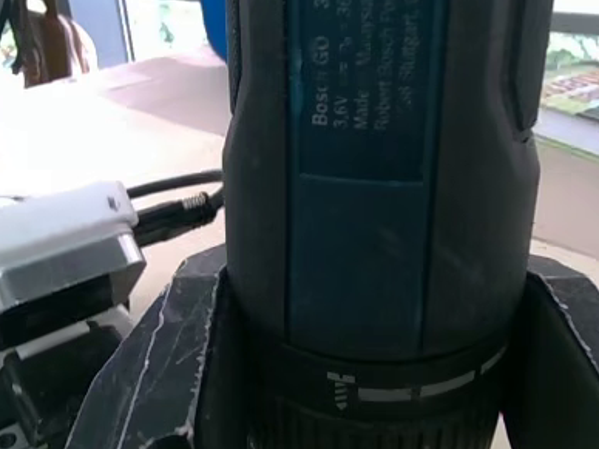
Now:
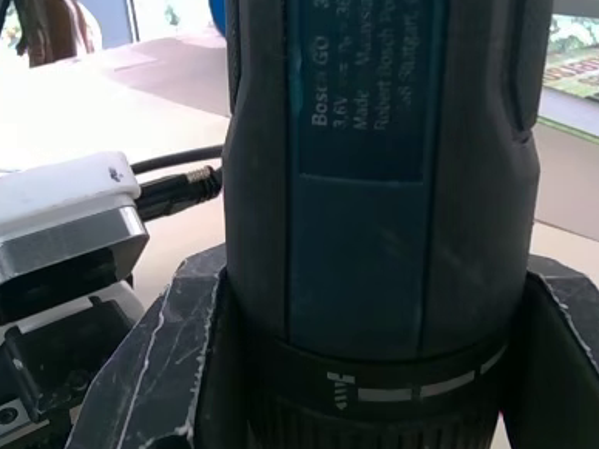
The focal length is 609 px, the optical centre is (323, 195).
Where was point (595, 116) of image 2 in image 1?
[585, 132]
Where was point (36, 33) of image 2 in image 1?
[31, 52]
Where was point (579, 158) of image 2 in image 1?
[571, 174]
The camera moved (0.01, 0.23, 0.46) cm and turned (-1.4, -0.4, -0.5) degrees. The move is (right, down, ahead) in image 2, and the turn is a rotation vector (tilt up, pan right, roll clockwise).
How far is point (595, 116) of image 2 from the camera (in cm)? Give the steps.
Match in image 1: (585, 132)
Lens distortion: small
Without the rotation = (585, 132) rotated by (1.4, 0.4, 0.5) degrees = (591, 119)
Shift in x = 591 - 595 = -4 px, too small to triangulate
Estimated depth: about 49.0 cm
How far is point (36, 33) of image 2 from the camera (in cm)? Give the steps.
Match in image 1: (31, 52)
Lens distortion: small
Without the rotation = (31, 52) rotated by (1.4, 0.4, 0.5) degrees = (36, 34)
Shift in y = 34 - 33 = 1 px, too small to triangulate
Estimated depth: about 138.5 cm
